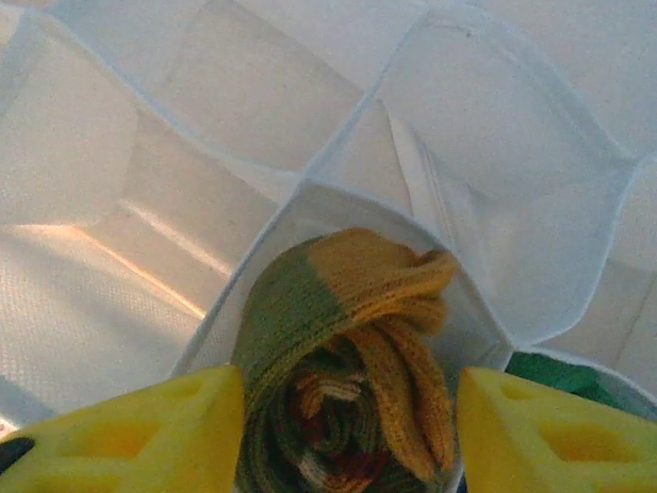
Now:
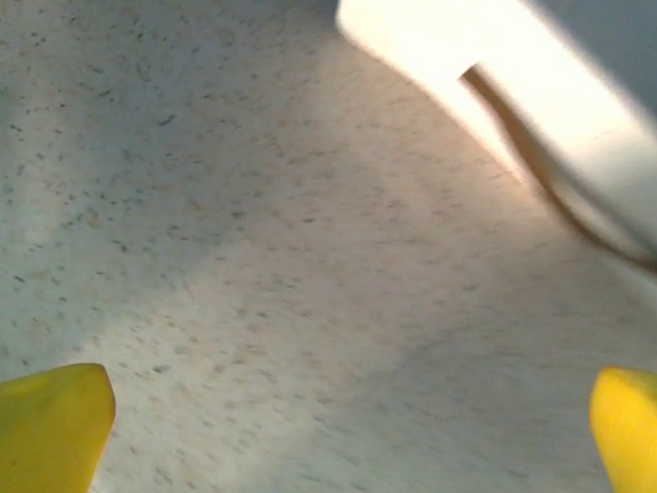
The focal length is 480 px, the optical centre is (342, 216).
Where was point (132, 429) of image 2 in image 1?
out of view
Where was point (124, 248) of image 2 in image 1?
out of view
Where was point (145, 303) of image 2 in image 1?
out of view
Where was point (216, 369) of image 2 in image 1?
out of view
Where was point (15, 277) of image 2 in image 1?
out of view
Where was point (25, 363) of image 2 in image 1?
out of view
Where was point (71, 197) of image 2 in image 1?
out of view
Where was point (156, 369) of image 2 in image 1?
out of view
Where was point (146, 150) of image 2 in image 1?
out of view
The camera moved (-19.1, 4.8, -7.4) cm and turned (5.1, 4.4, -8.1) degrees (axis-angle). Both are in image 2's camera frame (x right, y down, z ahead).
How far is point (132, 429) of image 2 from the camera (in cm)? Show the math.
Same point in image 1: out of view, so can't triangulate
Depth by eye: about 21.2 cm
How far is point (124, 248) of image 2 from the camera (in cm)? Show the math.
Same point in image 1: out of view, so can't triangulate
Depth by eye: about 22.5 cm
